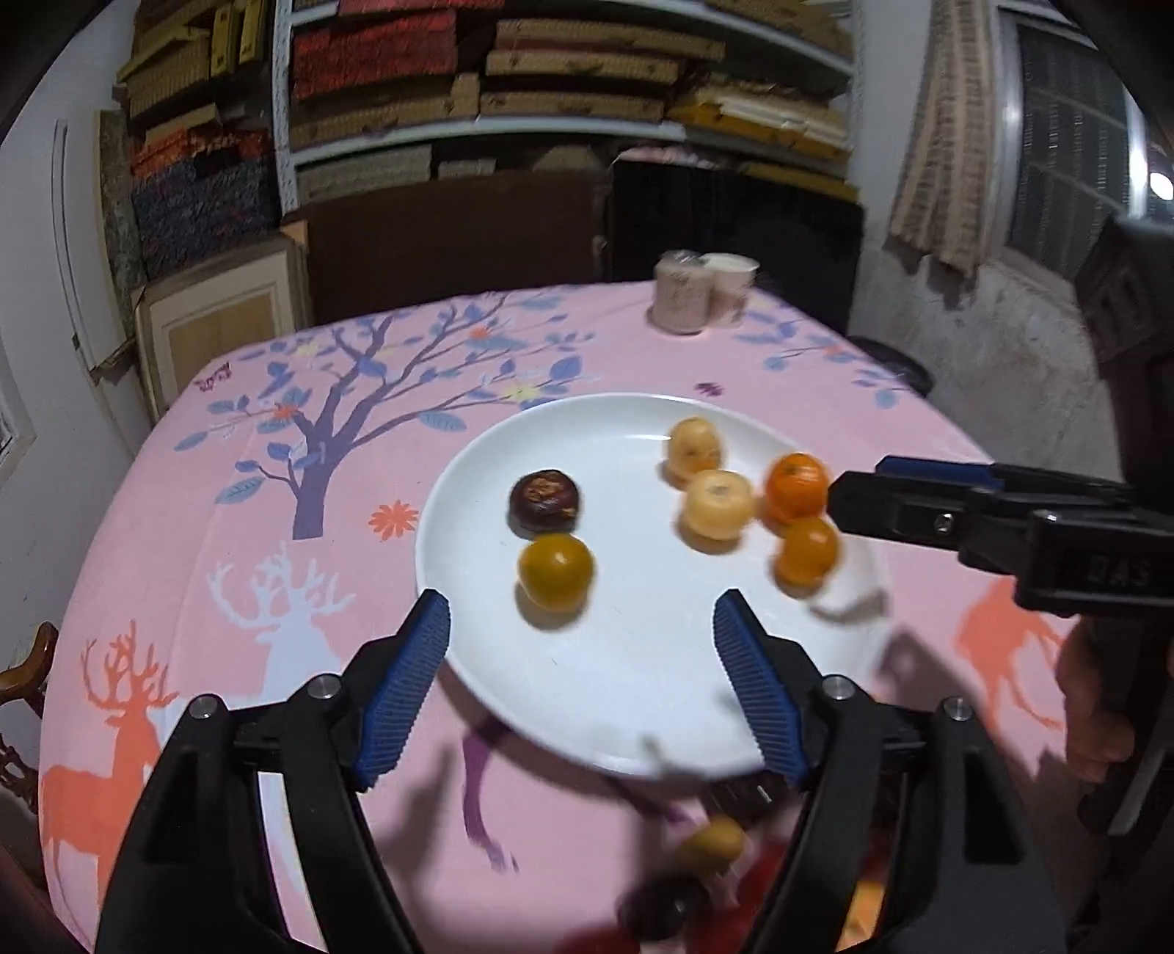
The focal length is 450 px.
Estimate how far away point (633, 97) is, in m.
0.943
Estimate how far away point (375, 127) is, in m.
0.833
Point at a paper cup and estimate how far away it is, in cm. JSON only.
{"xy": [735, 273], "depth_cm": 47.6}
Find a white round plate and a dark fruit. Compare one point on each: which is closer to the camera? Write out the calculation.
White round plate: pixel (625, 690), depth ~ 19.0 cm
Dark fruit: pixel (544, 501), depth ~ 24.9 cm
Compare the depths: 19.0 < 24.9
Closer: white round plate
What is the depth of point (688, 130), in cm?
105.0
